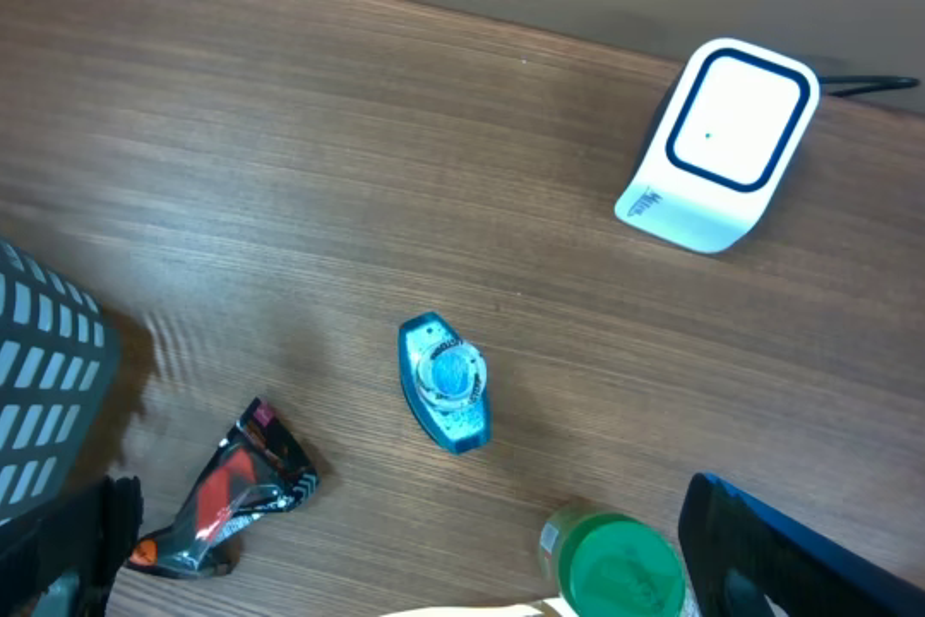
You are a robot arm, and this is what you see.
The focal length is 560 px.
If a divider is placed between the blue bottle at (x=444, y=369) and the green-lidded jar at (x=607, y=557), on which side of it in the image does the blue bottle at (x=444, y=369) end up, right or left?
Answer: Left
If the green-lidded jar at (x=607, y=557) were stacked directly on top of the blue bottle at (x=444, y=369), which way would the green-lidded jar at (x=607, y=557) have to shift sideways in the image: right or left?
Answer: Left
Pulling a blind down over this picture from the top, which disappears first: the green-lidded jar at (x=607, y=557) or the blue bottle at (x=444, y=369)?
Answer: The blue bottle
